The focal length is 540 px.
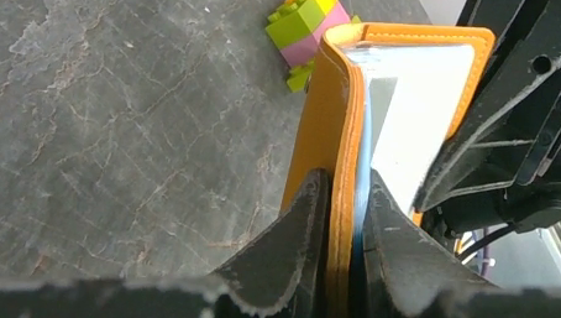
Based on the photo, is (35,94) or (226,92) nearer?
(35,94)

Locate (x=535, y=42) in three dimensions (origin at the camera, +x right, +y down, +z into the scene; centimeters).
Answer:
(10.8, -4.9, 21.1)

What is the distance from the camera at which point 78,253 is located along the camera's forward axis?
238 mm

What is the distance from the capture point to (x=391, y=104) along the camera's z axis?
6.41 inches

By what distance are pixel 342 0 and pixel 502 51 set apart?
0.295 metres

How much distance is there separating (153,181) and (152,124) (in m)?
0.030

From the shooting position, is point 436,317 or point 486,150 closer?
point 436,317

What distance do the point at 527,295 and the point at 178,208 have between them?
0.260 metres

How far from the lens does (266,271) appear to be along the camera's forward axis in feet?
0.268

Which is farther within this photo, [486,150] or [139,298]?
[486,150]

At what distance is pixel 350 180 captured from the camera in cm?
10.8

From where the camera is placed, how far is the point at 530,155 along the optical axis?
245 mm

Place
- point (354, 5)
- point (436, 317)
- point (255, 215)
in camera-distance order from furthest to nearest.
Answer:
point (354, 5)
point (255, 215)
point (436, 317)

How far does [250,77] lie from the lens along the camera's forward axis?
355 millimetres

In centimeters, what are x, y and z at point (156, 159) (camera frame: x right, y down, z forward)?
(-6.1, -0.1, 28.0)

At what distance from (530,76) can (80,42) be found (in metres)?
0.207

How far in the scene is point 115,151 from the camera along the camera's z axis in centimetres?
26.4

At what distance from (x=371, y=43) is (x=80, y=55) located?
165 millimetres

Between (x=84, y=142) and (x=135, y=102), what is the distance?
1.48 inches

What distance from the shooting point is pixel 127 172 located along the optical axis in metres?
0.266

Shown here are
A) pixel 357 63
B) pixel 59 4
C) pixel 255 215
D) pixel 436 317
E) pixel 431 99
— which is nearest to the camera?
pixel 436 317

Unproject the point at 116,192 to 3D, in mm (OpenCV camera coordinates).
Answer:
(-74, 15, 259)

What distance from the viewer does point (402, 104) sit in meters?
0.167
